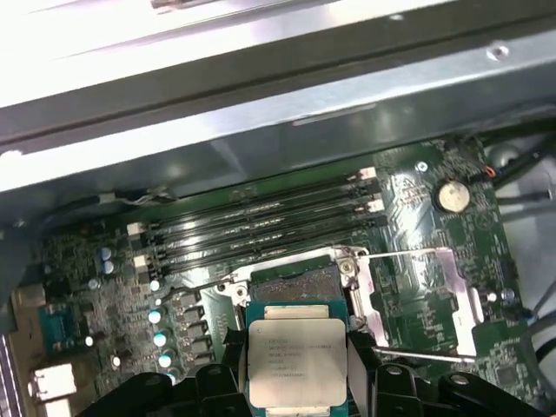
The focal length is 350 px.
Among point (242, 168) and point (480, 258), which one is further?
point (480, 258)

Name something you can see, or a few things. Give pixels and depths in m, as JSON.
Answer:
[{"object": "cpu", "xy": [297, 360], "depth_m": 0.151}, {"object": "bare green motherboard", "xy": [417, 296], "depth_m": 0.226}]

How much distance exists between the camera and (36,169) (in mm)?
80

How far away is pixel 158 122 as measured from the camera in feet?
0.259

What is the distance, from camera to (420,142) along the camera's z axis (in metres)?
0.228

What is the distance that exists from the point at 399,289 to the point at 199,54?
218 millimetres

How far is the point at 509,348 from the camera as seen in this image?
0.225m

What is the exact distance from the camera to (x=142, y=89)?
0.256 feet

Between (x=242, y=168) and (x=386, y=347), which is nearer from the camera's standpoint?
(x=242, y=168)

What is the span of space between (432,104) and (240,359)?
0.125 meters

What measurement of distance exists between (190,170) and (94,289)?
0.124 metres

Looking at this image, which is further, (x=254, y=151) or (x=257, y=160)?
(x=257, y=160)

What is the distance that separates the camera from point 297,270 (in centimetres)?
22.5

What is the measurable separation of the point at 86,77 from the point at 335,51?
0.239m

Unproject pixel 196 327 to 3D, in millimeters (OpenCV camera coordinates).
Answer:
(-51, 73, 221)

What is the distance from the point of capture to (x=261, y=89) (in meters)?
0.079

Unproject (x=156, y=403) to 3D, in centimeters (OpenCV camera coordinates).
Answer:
(-3.5, 5.6, 10.1)

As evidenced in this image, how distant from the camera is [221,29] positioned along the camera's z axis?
0.252m
